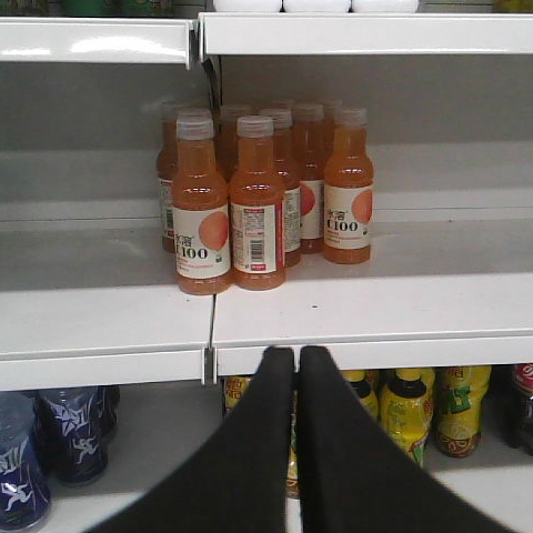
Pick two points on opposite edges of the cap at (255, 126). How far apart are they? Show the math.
Actual span ~ 3.8 cm
Opposite edges: (237, 126), (272, 126)
Apparent span = 272 - 237 = 35 px
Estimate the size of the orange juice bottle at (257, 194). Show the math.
Actual span ~ 19.9 cm
Opposite edges: (257, 116), (257, 289)
Apparent span = 289 - 116 = 173 px
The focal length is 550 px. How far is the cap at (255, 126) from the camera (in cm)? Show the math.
Depth = focal length * actual span / apparent span = 550 * 3.8 / 35 = 59.7 cm
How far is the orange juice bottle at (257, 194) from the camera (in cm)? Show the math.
Depth = focal length * actual span / apparent span = 550 * 19.9 / 173 = 63.3 cm
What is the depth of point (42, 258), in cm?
73.9
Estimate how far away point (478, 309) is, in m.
0.616
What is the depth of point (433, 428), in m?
0.821
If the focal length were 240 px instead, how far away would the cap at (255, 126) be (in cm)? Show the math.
Depth = focal length * actual span / apparent span = 240 * 3.8 / 35 = 26.1 cm
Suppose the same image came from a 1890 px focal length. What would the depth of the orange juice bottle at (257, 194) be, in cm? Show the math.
Depth = focal length * actual span / apparent span = 1890 * 19.9 / 173 = 217.4 cm
